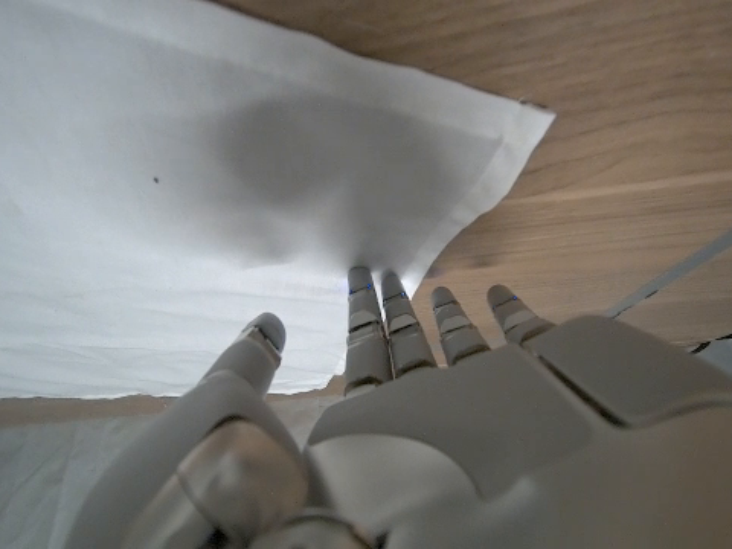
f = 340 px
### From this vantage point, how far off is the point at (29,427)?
~0.663 meters

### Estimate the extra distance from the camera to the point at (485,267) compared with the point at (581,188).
~0.058 meters

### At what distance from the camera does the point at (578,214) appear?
~0.173 meters

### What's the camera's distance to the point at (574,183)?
~0.153 meters

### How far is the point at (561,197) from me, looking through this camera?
~0.161 meters

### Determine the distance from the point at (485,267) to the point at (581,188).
~0.070 meters

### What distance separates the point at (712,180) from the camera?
~0.159 meters

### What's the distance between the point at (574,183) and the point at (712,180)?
~0.066 meters

